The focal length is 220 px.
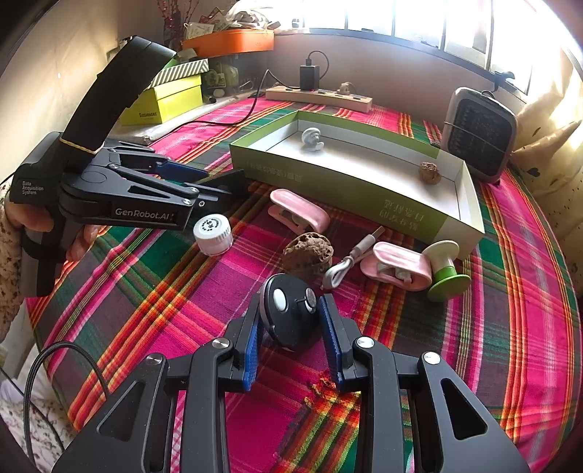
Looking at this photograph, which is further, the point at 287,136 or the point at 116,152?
the point at 287,136

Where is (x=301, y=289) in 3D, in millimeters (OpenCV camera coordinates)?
(6, 24, 116)

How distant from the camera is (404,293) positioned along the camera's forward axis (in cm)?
13.7

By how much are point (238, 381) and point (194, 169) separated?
0.19 meters

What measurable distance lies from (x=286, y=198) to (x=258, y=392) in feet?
0.43

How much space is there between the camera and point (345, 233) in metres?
0.17

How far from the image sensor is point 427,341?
0.11 m

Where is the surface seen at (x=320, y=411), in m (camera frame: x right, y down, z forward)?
(0.016, 0.087, 0.092)

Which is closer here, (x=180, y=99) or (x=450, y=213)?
(x=450, y=213)

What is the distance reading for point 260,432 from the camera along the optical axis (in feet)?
0.28

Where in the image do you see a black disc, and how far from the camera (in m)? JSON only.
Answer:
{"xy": [288, 313], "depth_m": 0.101}

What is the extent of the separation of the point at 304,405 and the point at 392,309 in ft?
0.27

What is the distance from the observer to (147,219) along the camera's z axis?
107 mm

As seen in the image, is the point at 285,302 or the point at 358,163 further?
the point at 358,163

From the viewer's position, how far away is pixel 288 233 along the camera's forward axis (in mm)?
174

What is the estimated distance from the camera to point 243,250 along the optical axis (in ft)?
0.53

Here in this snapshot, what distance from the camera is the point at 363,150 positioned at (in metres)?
0.27

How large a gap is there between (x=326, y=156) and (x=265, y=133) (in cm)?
7.8
